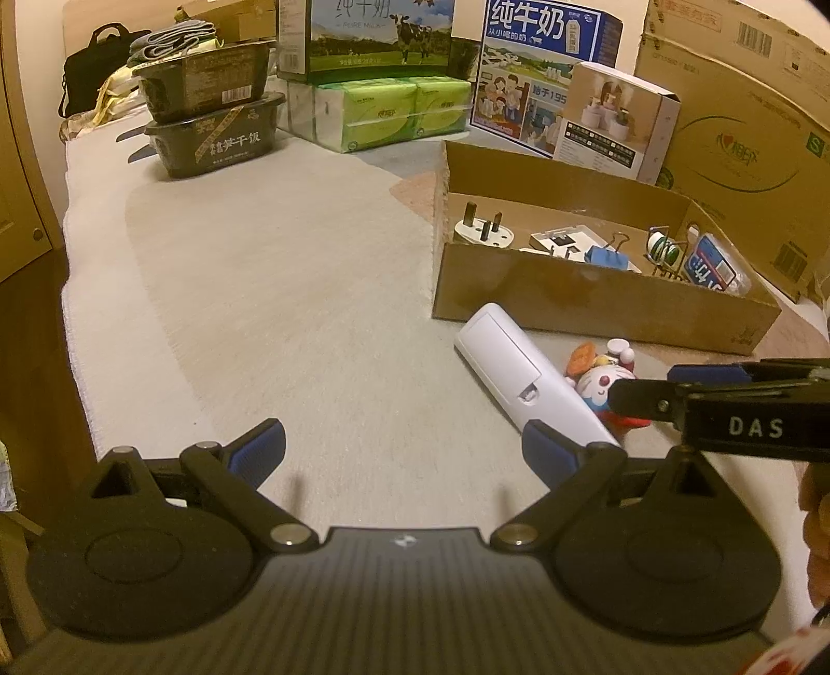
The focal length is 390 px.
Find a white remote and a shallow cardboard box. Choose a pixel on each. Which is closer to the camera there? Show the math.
White remote: at (517, 373), depth ≈ 21.4 cm
Shallow cardboard box: at (240, 19), depth ≈ 86.1 cm
Comparison: 21.4 < 86.1
Closer to the camera: white remote
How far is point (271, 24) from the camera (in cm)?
93.7
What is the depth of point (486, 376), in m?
0.228
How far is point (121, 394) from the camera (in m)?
0.206
